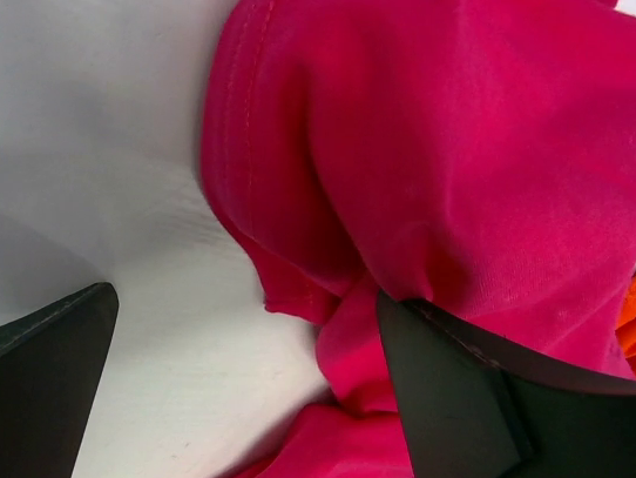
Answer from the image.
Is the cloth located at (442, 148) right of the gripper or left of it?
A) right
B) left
A) right
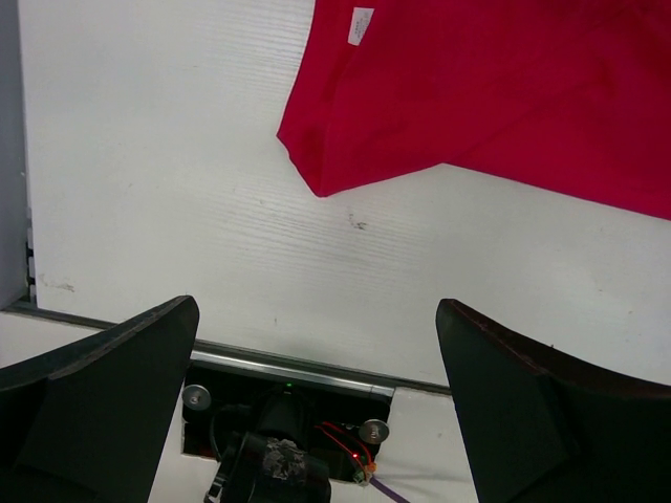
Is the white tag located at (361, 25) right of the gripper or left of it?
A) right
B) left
A) right
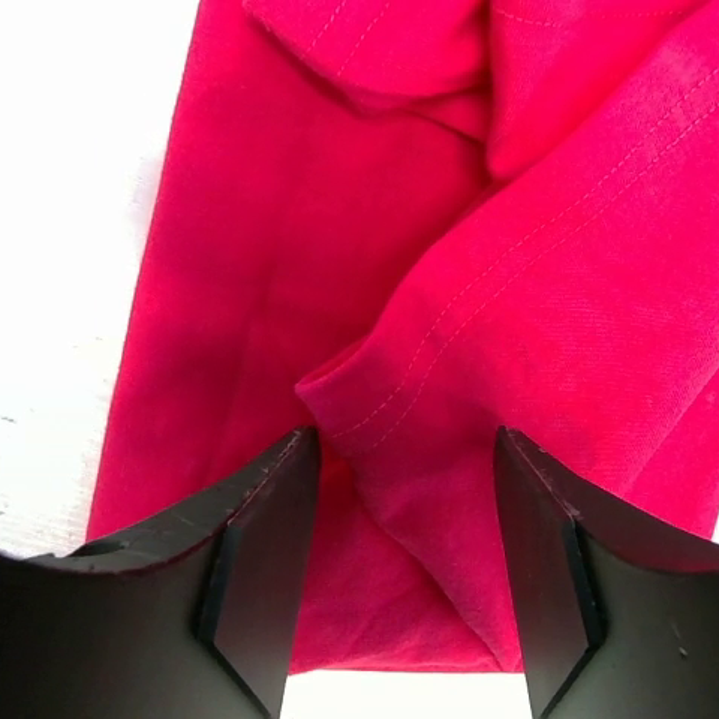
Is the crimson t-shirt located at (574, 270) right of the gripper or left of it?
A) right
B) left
A) right
